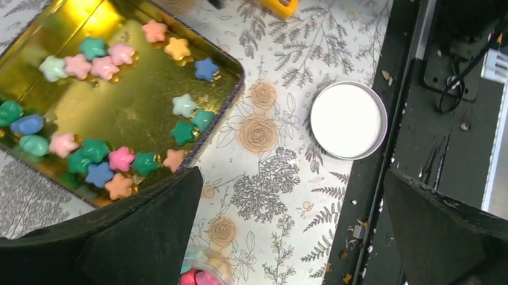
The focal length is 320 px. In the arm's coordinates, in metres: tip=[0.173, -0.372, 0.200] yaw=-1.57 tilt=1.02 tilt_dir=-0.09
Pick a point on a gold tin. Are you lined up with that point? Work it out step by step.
Gold tin: at (117, 112)
Spot straight below the gripper: (265, 180)
Gap right in the image ≈ -0.149 m
Gap up in the image ≈ 0.065 m
Image right, in the arm's axes = (cos(yaw), sin(yaw)) = (cos(-1.57), sin(-1.57)) = (0.001, -1.000)
Image up, in the arm's axes = (-sin(yaw), cos(yaw)) = (1.000, 0.001)
Move = gap right * image right + gap up * image up = -0.149 * (0.001, -1.000) + 0.065 * (1.000, 0.001) = (0.065, 0.149) m
Target = tip + move = (0.173, -0.372) + (0.065, 0.149) = (0.238, -0.223) m
Distance to move = sqrt(0.065^2 + 0.149^2) = 0.163 m
Lined up (within 0.02 m)? 0.163 >= 0.02, so no
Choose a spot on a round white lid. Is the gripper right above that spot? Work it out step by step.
Round white lid: at (348, 125)
Spot straight below the gripper: (265, 180)
Gap right in the image ≈ 0.090 m
Gap up in the image ≈ 0.060 m
Image right, in the arm's axes = (cos(yaw), sin(yaw)) = (cos(-1.57), sin(-1.57)) = (0.001, -1.000)
Image up, in the arm's axes = (-sin(yaw), cos(yaw)) = (1.000, 0.001)
Move = gap right * image right + gap up * image up = 0.090 * (0.001, -1.000) + 0.060 * (1.000, 0.001) = (0.060, -0.090) m
Target = tip + move = (0.173, -0.372) + (0.060, -0.090) = (0.233, -0.462) m
Distance to move = sqrt(0.060^2 + (-0.090)^2) = 0.108 m
Lined up (within 0.02 m)? 0.108 >= 0.02, so no
